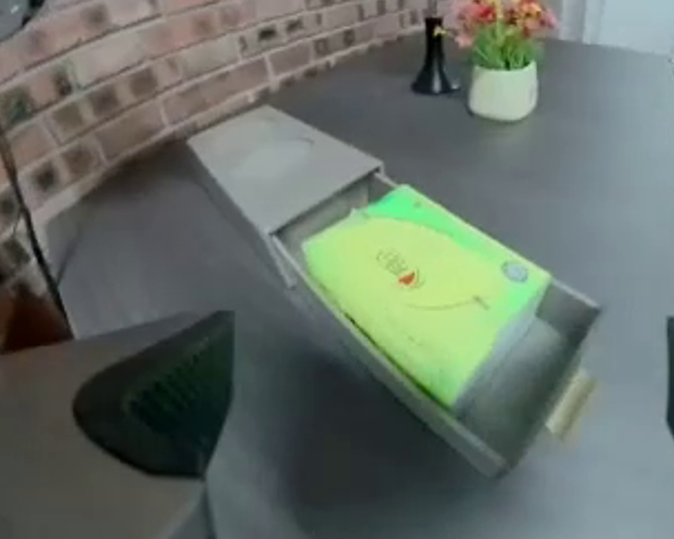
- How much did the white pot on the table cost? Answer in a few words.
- Can't tell from the photo.
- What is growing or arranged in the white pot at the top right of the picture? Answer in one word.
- Flowers
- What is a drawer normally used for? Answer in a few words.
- Storing things
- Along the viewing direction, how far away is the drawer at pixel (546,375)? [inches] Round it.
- 8 inches
